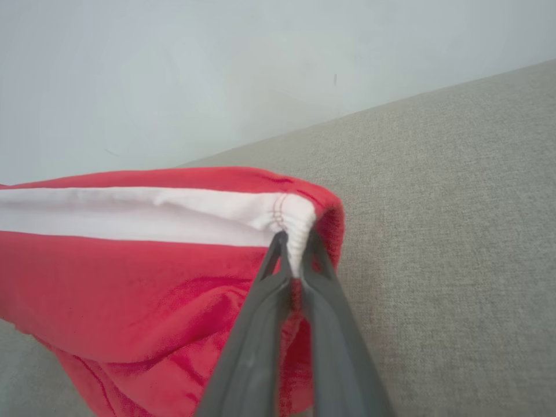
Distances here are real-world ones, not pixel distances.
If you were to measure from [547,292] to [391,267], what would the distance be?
2.66 inches

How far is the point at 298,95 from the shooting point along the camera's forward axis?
0.486 metres

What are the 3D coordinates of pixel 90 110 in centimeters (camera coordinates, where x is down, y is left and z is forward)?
(-20.6, 39.5, 62.5)

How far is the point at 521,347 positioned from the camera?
0.335 ft

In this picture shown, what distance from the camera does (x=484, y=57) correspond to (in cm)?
36.8

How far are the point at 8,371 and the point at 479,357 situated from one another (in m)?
0.355

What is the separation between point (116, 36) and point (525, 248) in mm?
625

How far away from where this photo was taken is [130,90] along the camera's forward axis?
56.4cm

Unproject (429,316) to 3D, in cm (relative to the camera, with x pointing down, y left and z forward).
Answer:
(5.0, -7.0, 12.5)

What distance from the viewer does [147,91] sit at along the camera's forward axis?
21.88 inches

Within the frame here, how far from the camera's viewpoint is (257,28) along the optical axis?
42.9 centimetres

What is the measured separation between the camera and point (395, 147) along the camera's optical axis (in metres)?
0.219

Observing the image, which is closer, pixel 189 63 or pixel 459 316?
pixel 459 316

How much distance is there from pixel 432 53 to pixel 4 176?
1144mm

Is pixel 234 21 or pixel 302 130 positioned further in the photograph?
pixel 234 21

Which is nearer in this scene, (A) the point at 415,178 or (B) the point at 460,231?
(B) the point at 460,231

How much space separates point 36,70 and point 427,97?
723 mm

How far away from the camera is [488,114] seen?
0.662 ft

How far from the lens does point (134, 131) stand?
0.634 m

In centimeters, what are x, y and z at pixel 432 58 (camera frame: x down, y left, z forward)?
(-22.0, -22.4, 38.9)

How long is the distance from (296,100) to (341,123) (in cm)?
22.8

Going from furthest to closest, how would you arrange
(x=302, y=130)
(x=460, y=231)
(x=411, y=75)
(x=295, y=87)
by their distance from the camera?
1. (x=295, y=87)
2. (x=411, y=75)
3. (x=302, y=130)
4. (x=460, y=231)

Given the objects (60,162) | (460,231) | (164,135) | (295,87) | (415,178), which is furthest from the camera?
(60,162)
